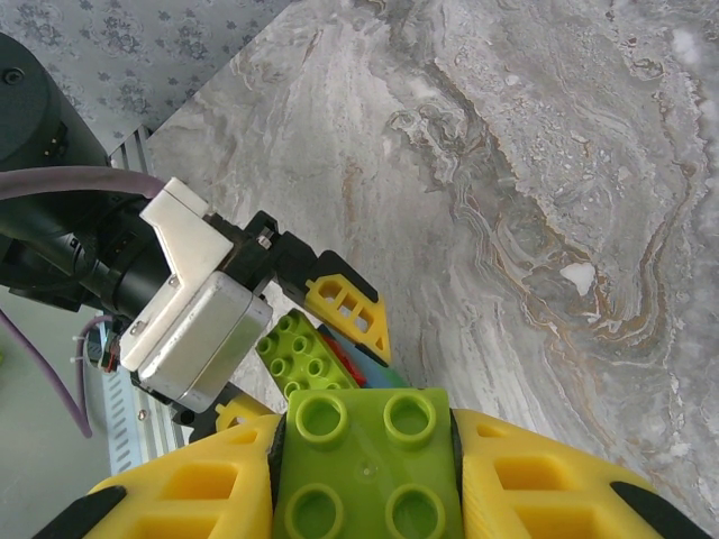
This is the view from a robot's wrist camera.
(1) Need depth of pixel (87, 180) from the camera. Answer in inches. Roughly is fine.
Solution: roughly 6in
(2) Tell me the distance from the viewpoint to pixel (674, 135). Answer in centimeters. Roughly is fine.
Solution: roughly 28cm
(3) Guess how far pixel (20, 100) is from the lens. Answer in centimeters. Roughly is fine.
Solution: roughly 14cm
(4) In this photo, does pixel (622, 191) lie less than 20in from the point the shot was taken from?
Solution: yes
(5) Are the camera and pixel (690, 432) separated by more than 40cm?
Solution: no
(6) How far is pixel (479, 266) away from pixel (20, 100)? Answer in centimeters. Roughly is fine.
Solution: roughly 26cm
